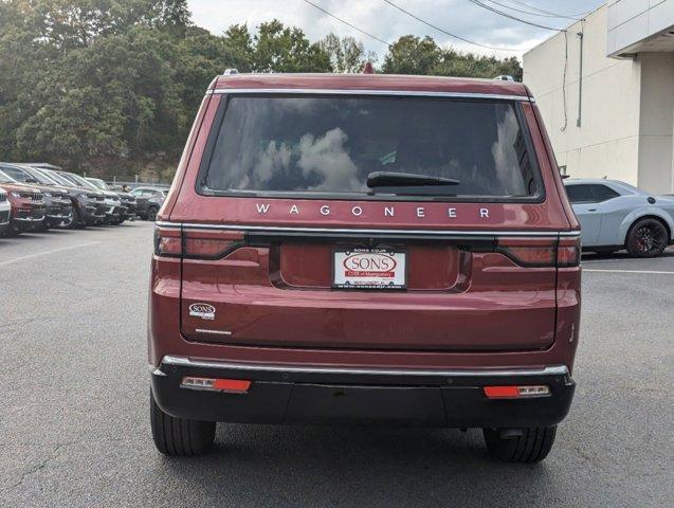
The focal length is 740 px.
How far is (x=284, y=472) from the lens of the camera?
12.5ft

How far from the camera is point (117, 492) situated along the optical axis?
3508 millimetres

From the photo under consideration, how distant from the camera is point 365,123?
3.42 meters

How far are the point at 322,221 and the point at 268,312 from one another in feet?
1.48

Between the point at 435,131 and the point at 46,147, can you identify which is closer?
the point at 435,131

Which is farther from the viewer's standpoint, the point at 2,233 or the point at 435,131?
the point at 2,233

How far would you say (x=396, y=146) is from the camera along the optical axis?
337 cm

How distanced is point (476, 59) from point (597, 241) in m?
57.2

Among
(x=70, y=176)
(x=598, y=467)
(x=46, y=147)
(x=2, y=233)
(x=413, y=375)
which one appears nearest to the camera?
(x=413, y=375)

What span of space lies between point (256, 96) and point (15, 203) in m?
15.4

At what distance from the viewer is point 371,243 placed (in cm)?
319

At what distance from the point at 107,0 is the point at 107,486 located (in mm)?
54116

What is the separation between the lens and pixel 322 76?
138 inches

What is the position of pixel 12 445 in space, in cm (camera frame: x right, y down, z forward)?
(-180, 106, 412)

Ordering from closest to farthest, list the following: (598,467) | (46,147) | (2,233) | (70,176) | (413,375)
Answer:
1. (413,375)
2. (598,467)
3. (2,233)
4. (70,176)
5. (46,147)

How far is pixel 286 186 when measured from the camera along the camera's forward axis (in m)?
3.30

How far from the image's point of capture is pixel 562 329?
324 centimetres

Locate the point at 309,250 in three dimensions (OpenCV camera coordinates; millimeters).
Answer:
(-119, -16, 3209)

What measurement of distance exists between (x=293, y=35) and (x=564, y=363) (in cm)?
7062

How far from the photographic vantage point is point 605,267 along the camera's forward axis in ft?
43.0

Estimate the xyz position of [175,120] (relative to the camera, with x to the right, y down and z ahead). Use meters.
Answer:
(-12.13, -10.03, 55.62)

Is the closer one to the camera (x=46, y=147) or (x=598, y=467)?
(x=598, y=467)

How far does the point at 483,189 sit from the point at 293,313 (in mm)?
1007
